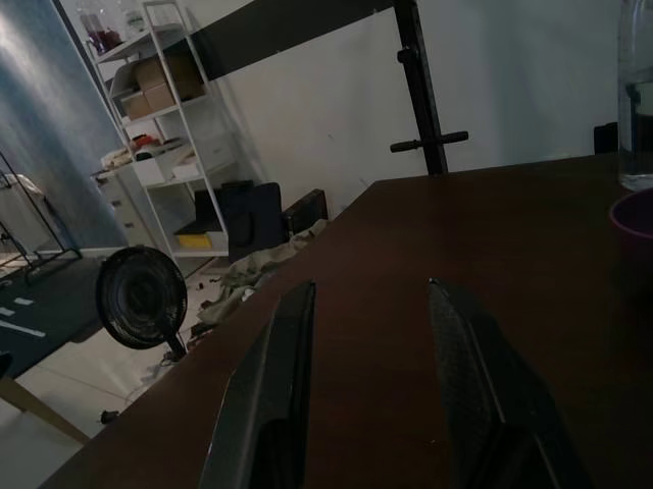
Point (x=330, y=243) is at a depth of 24 inches.
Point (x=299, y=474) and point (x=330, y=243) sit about 21 inches from each other.
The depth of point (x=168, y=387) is 16 inches.
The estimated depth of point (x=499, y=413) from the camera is 3 inches.
